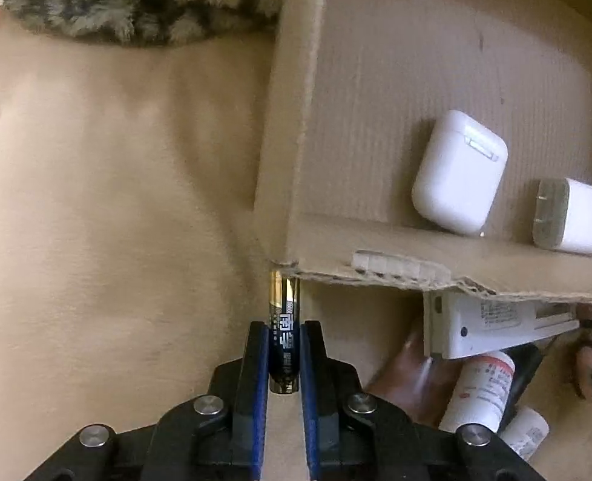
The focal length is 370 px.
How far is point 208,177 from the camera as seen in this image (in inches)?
6.00

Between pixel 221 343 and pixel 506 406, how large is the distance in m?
0.14

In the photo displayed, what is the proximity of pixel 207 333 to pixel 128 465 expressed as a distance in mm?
82

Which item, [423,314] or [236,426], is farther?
[423,314]

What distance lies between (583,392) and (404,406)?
12.9 centimetres

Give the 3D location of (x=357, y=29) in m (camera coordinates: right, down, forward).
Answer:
(0.030, -0.100, 0.156)

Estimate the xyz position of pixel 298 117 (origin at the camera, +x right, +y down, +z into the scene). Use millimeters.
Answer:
(1, -21, 62)

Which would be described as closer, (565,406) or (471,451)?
(471,451)

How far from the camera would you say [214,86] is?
0.523 feet

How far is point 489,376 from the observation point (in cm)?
14.0

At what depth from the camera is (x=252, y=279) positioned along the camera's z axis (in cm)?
14.9

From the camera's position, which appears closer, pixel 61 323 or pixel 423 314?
pixel 61 323

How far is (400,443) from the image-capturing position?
67 millimetres

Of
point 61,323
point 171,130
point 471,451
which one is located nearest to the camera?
point 471,451

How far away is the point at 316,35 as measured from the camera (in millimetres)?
60

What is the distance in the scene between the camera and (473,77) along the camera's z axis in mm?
167

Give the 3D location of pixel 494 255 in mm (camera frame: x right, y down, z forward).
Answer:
(72, 6, 122)

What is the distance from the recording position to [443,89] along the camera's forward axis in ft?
0.54

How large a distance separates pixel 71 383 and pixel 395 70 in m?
0.20

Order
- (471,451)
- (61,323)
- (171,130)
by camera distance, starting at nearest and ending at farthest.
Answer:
(471,451), (61,323), (171,130)

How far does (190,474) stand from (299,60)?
0.257 feet

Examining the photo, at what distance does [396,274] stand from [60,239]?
13.7cm

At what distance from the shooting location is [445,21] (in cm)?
16.0
